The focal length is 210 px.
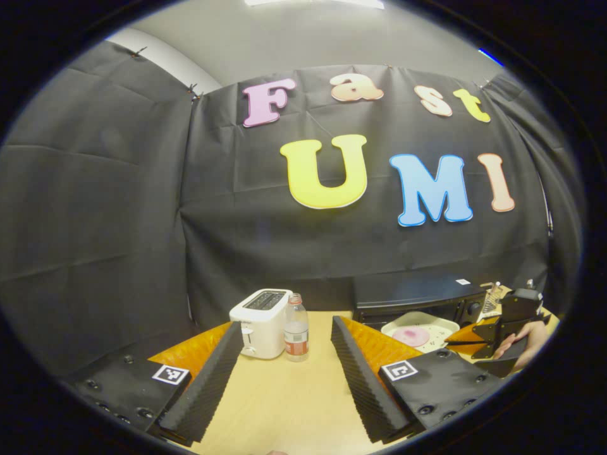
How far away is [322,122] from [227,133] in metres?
0.479

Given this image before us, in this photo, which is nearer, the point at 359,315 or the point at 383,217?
the point at 359,315

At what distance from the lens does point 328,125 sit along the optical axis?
79.4 centimetres

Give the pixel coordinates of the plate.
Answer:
[408,336]

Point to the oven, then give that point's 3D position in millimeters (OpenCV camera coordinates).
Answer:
[413, 297], at (260, 179, 394)

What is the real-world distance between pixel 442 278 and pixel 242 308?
56.7 centimetres

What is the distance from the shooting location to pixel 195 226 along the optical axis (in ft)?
2.653

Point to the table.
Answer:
(281, 404)

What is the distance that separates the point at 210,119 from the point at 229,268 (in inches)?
37.30

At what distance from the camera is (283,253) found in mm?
772

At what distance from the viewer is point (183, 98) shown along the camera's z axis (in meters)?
0.882

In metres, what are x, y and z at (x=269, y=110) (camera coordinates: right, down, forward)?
(-0.159, -0.693, 0.876)

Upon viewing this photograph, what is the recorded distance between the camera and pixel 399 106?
728 mm

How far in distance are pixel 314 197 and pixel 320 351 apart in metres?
0.590

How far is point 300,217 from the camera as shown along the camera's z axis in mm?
761

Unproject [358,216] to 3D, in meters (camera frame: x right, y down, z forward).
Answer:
(0.206, -0.047, 0.732)

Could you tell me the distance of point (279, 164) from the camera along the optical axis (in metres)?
0.797

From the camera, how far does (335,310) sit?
0.735 metres

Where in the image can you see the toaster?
[262, 323]

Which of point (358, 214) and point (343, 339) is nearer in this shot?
point (343, 339)

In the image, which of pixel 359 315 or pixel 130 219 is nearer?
pixel 359 315
